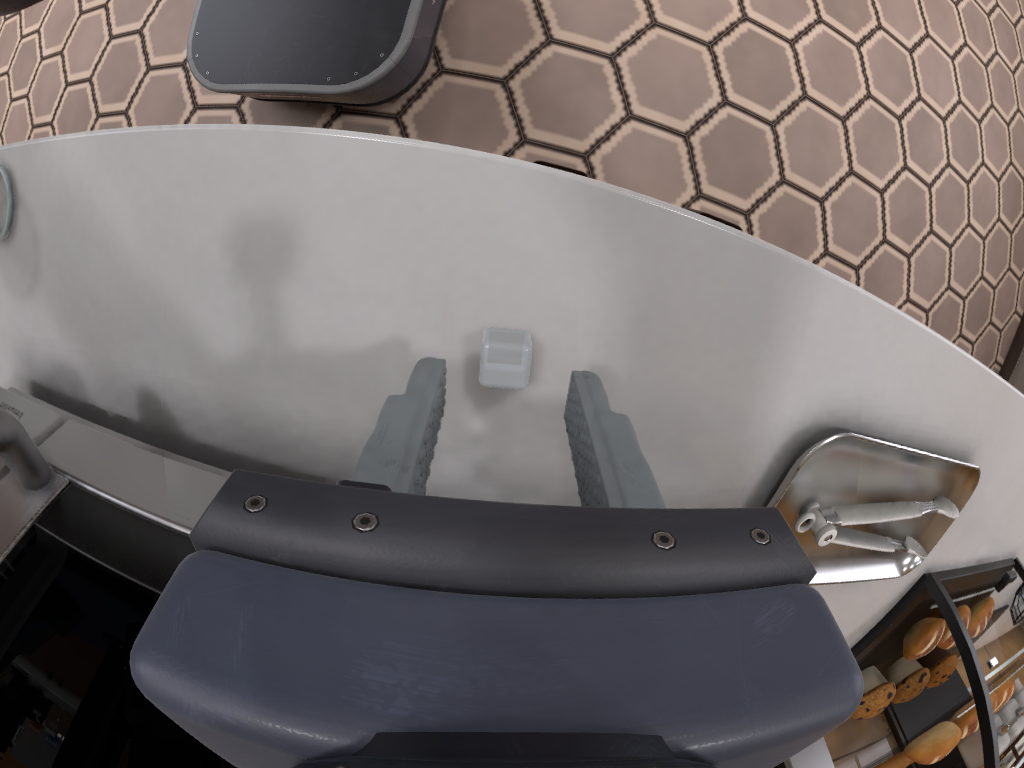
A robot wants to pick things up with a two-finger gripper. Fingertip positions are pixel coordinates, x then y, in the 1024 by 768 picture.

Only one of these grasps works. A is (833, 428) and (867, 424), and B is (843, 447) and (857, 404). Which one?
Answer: B

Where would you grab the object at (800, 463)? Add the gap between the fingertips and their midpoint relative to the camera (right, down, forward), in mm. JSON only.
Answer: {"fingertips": [[873, 454], [887, 414]], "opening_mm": 32, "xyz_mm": [244, 34, 224]}

